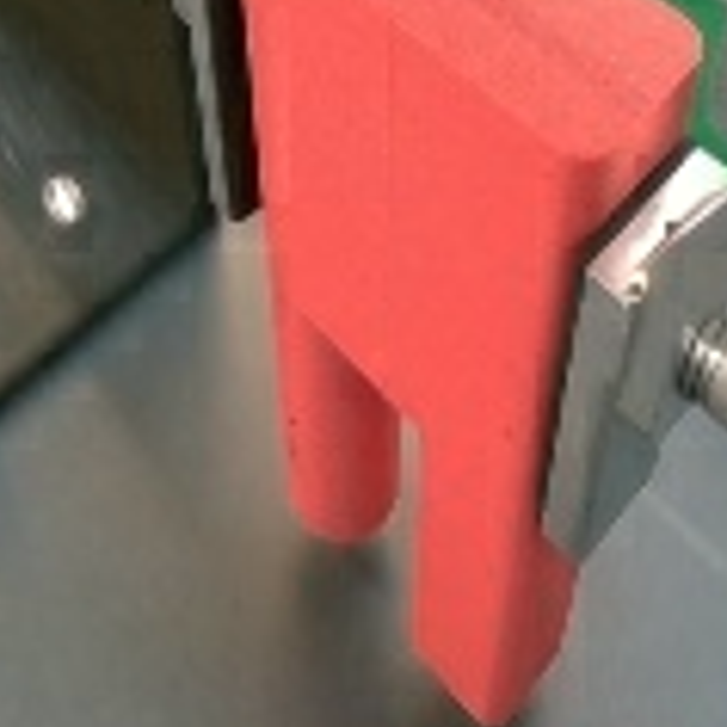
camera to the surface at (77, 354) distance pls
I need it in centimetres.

From the viewpoint of this photo, the surface at (77, 354) is 23.7 cm away.

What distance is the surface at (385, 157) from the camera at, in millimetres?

The depth of the surface at (385, 157) is 123 mm.

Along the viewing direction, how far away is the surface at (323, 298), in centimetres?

The z-distance from the camera to the surface at (323, 298) is 14.9 cm.

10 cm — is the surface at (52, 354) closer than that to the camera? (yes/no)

no

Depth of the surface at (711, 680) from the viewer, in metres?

Measured from the camera, the surface at (711, 680) is 0.191 m away.

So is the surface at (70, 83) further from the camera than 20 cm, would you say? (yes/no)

yes

